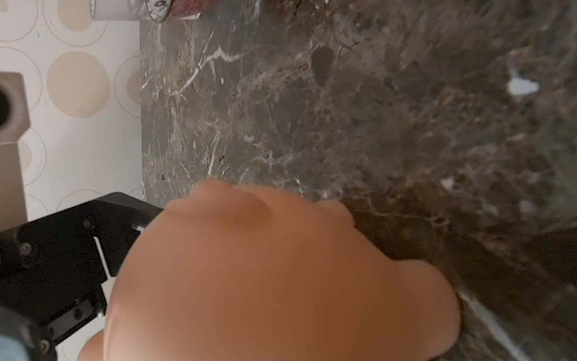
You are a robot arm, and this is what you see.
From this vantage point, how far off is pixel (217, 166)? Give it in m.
About 0.298 meters.
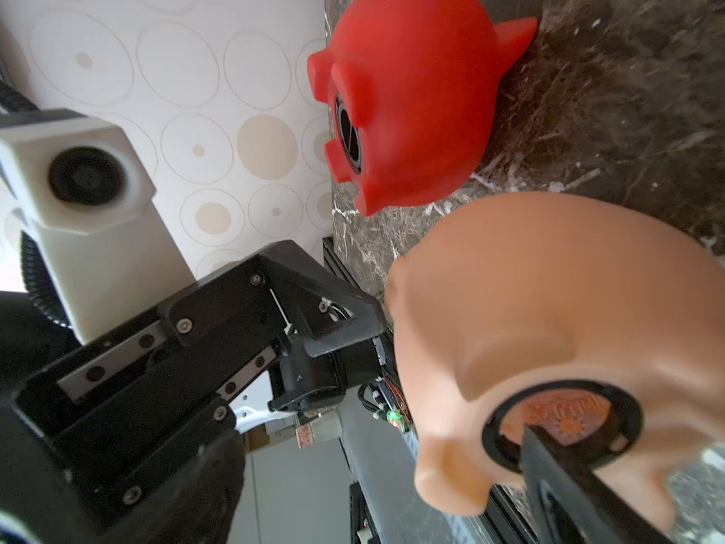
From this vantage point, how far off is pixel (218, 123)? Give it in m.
About 0.527 meters.
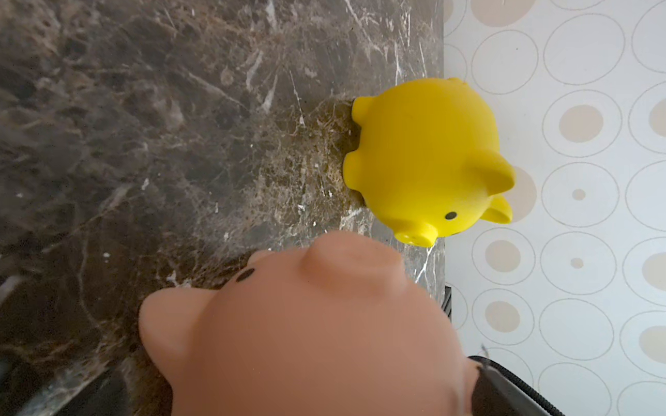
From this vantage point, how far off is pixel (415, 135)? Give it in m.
About 0.238 meters.
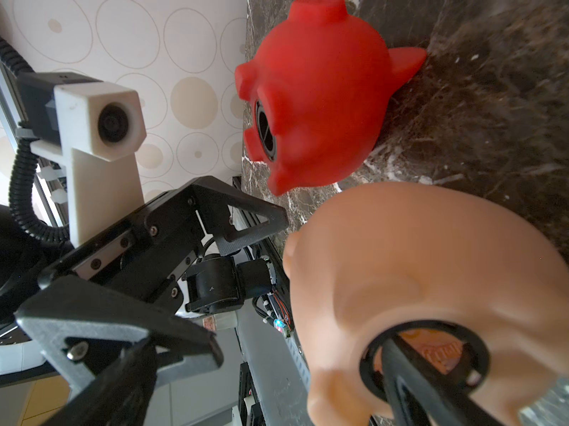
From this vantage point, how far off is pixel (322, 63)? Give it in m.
About 0.137 meters.
